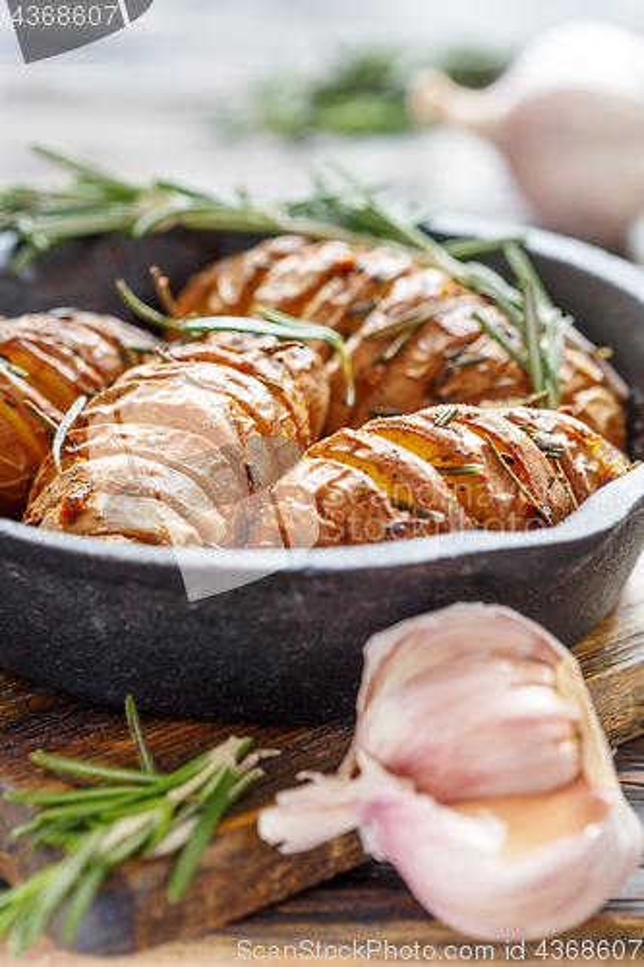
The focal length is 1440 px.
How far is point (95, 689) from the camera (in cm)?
23.5
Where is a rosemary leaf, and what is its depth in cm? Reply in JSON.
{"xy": [200, 838], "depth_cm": 20.8}
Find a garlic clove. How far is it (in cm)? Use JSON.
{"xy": [507, 855], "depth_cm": 19.5}
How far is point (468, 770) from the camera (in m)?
0.202
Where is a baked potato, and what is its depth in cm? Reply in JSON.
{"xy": [395, 329], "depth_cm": 29.1}
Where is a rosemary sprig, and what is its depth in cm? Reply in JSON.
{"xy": [248, 325], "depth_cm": 25.7}
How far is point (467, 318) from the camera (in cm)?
29.5
